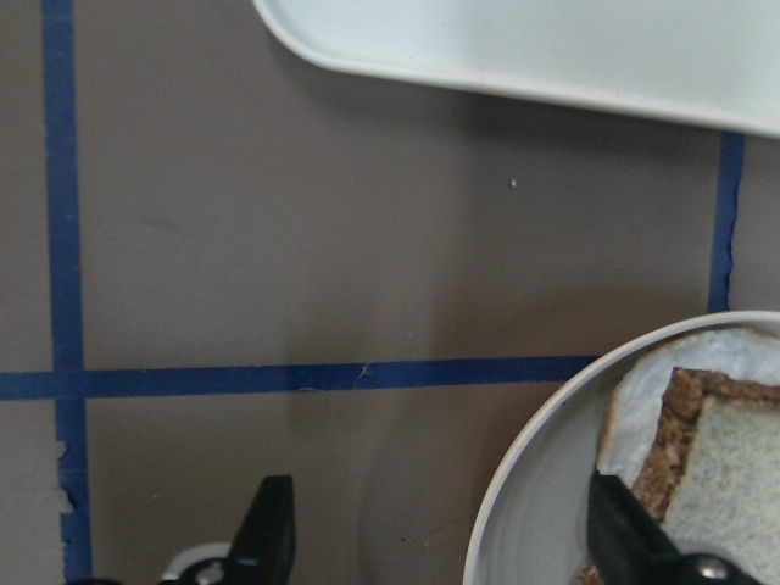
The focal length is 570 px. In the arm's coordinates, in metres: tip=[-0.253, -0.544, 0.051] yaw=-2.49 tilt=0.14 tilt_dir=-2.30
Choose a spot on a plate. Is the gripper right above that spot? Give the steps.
Plate: at (529, 527)
Where the gripper would land: (408, 437)
Offset right in the picture ≈ 0.045 m
Offset up in the picture ≈ -0.037 m
Picture right, in the arm's axes = (cos(yaw), sin(yaw)) = (cos(-2.49), sin(-2.49)) = (-0.795, -0.606)
Picture up, in the arm's axes = (-sin(yaw), cos(yaw)) = (0.606, -0.795)
Move = offset right * picture right + offset up * picture up = 0.045 * (-0.795, -0.606) + (-0.037) * (0.606, -0.795) = (-0.058, 0.002) m
Goal = tip + move = (-0.253, -0.544) + (-0.058, 0.002) = (-0.311, -0.542) m
Distance to move = sqrt((-0.058)^2 + 0.002^2) = 0.058 m
Lined up (within 0.02 m)? 0.058 >= 0.02, so no
